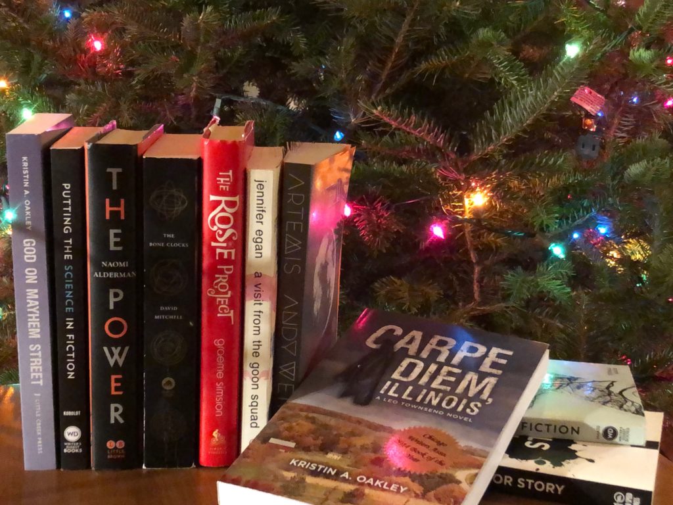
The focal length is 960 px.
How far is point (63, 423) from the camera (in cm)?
65.0
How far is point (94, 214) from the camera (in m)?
0.616
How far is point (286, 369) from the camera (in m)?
0.672
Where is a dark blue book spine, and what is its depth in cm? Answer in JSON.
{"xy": [169, 308], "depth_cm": 63.8}
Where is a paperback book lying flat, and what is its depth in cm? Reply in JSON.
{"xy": [586, 405], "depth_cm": 66.8}
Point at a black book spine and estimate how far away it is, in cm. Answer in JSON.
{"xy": [113, 305], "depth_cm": 63.3}
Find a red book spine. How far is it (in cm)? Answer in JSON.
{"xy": [223, 295], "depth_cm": 64.0}
